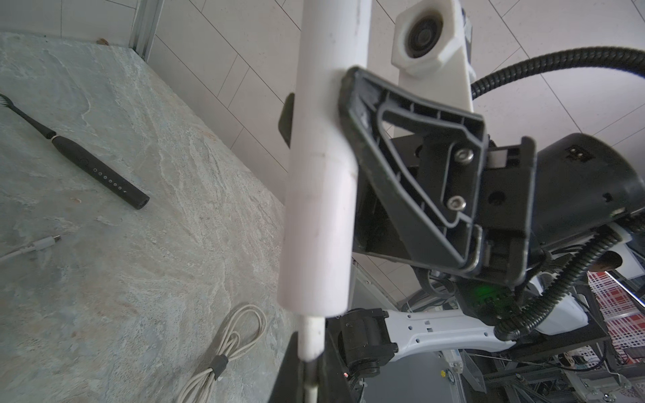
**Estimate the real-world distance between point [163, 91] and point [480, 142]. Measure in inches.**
25.4

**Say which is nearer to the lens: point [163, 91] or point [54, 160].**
point [54, 160]

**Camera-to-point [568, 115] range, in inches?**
16.8

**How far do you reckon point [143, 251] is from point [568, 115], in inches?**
30.2

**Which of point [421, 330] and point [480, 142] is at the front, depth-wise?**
point [480, 142]

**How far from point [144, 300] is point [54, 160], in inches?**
8.7

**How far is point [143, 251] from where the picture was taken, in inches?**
12.7

